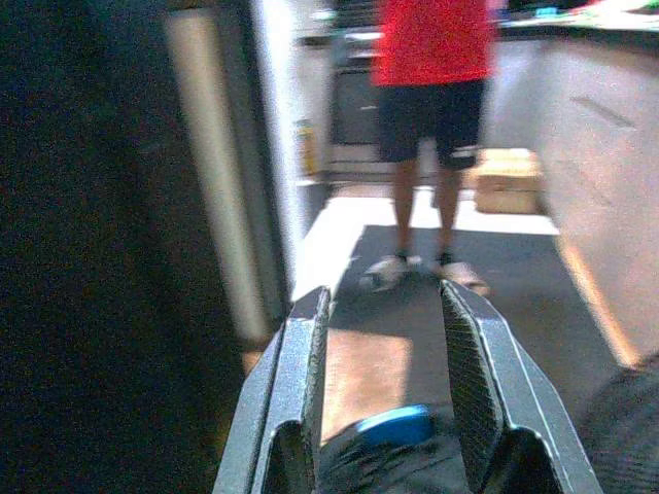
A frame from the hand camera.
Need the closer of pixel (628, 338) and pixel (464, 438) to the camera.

Pixel (464, 438)

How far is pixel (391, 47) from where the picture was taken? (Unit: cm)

112.2 cm

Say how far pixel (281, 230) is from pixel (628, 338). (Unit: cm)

95.7 cm

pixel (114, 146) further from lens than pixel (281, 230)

No

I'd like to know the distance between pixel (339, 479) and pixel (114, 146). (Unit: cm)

36.3 cm

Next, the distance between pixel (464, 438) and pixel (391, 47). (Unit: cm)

120.0 cm

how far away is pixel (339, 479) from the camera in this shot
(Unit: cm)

41.7 cm

